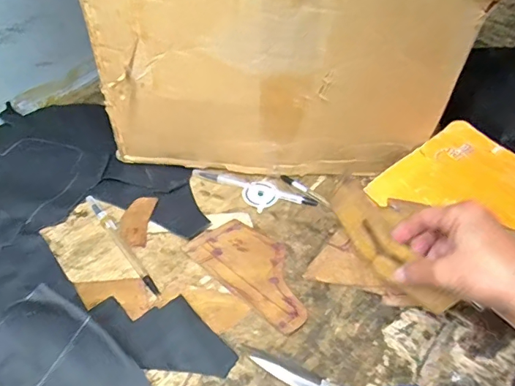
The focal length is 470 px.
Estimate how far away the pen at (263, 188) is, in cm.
53.5
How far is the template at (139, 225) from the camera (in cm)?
50.4
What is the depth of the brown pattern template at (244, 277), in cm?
46.1
